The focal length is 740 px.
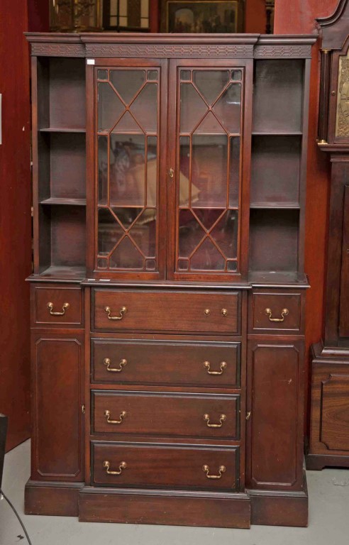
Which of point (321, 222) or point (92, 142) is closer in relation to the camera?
point (92, 142)

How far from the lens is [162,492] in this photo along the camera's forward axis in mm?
3281

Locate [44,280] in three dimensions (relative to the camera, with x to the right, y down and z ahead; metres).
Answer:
(-0.57, 0.04, 3.23)

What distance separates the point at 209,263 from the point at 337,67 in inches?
44.9

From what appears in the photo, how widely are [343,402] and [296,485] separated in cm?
57

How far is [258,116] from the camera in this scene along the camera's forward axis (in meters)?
3.36

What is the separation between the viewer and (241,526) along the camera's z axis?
3.25 meters

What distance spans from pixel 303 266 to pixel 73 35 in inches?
55.2

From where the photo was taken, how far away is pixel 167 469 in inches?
129

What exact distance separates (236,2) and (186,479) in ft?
14.1

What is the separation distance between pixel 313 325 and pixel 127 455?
1222 mm

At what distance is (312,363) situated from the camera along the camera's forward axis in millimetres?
3682

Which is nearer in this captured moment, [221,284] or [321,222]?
[221,284]

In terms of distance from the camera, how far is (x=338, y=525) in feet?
10.6

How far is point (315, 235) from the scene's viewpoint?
376 cm

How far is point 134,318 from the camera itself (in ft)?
10.6

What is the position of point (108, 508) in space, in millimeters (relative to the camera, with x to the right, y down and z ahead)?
(-293, 1054, 3287)

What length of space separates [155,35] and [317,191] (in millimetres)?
1198

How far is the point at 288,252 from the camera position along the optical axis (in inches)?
137

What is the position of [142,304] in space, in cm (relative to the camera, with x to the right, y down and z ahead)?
(-14, 14, 322)
